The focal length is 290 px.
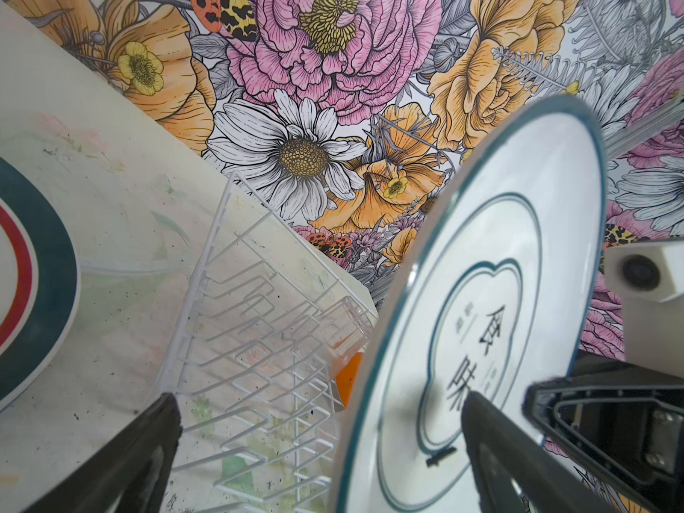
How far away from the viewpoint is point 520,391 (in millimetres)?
161

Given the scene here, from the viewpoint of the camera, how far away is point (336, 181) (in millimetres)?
648

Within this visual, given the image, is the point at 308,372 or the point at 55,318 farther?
the point at 308,372

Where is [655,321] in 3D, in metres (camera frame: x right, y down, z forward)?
(0.191, 0.037, 0.193)

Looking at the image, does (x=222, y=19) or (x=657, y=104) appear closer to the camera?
(x=222, y=19)

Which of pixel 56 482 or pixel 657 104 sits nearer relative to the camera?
pixel 56 482

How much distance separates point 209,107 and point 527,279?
1.652 ft

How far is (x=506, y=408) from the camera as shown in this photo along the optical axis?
0.496 feet

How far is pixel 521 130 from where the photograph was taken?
8.0cm

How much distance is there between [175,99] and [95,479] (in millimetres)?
511

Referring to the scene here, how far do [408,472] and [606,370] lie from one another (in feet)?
0.542

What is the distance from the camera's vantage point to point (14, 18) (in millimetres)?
292

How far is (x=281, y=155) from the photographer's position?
56.0 centimetres

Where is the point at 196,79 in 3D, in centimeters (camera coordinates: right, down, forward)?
(-22.6, -25.6, 42.3)

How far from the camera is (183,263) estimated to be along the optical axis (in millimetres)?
332

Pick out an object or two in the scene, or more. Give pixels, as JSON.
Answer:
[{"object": "clear tumbler", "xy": [343, 328]}, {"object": "orange bowl", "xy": [348, 378]}]

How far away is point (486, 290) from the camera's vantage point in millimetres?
106

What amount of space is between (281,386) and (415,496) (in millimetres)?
303
